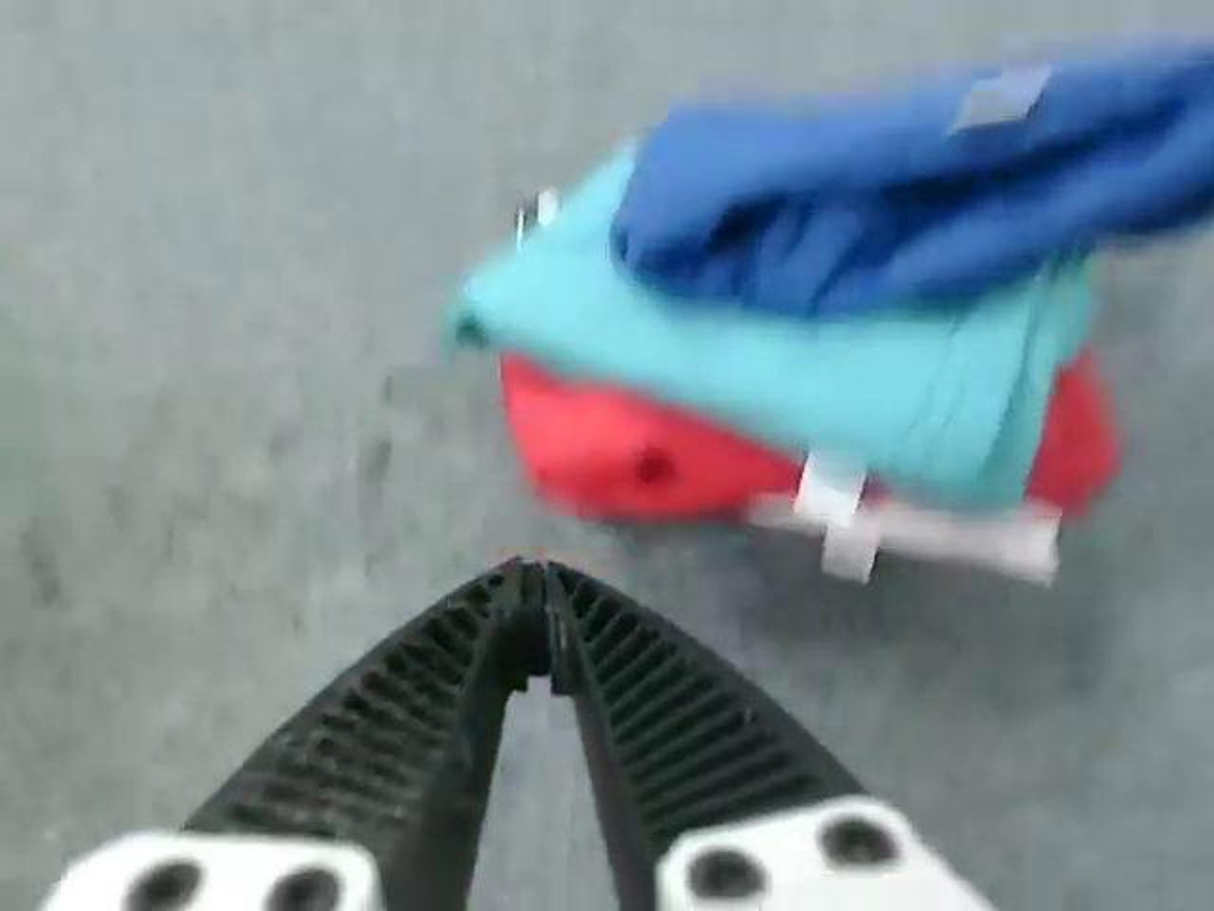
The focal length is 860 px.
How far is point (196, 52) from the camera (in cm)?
37.6
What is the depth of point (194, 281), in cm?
31.6
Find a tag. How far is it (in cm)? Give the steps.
Position in the image: (1000, 99)
Edge pixels: (995, 76), (1005, 123)
Size in the image = sqrt((1005 - 995)^2 + (123 - 76)^2) = 48 px
Physical size: about 1.1 cm
Distance = focal length * physical size / size in the image = 860 * 1.1 / 48 = 19.7 cm
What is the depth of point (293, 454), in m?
0.284
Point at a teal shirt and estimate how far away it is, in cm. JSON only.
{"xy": [930, 397], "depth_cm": 19.6}
